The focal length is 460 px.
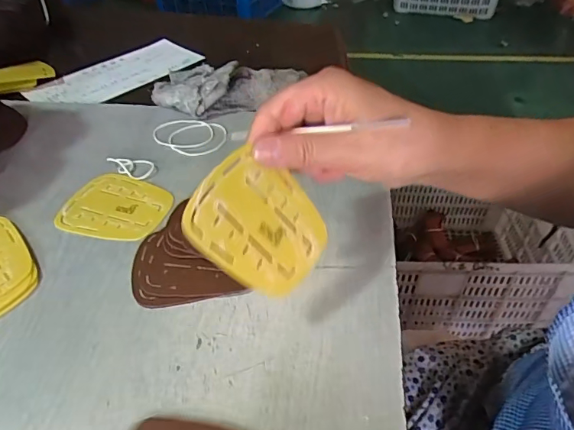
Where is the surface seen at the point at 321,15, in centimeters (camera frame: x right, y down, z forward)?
(20.0, -116.1, 263.7)

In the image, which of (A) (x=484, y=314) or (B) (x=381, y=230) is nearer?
(B) (x=381, y=230)

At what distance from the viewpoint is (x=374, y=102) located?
0.27 m

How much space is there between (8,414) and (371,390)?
0.21m

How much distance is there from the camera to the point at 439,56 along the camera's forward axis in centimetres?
224.8

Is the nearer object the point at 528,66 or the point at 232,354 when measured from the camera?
the point at 232,354

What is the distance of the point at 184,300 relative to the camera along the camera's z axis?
311 millimetres

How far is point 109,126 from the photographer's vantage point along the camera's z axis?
46.7 cm

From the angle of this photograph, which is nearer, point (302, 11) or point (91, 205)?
point (91, 205)

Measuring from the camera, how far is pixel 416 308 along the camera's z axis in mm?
1055

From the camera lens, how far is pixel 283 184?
0.28 meters

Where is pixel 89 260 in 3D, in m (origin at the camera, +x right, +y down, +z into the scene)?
(-0.148, 0.034, 0.341)

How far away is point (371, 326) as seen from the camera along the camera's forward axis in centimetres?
29.5

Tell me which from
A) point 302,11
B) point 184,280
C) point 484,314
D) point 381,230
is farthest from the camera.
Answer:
point 302,11

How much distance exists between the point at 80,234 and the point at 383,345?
24.3 centimetres

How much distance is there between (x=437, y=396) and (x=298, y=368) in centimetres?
18.2

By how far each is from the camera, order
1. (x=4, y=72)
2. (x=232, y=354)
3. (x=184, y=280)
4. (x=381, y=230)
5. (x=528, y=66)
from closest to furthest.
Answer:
1. (x=232, y=354)
2. (x=184, y=280)
3. (x=381, y=230)
4. (x=4, y=72)
5. (x=528, y=66)

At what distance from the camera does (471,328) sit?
108.1 centimetres

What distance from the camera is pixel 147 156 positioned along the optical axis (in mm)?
428

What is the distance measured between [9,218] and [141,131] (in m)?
0.15

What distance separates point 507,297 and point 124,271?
2.992 ft

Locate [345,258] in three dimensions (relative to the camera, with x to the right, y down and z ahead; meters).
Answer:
(0.043, 0.032, 0.335)

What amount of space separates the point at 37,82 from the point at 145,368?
40.8cm
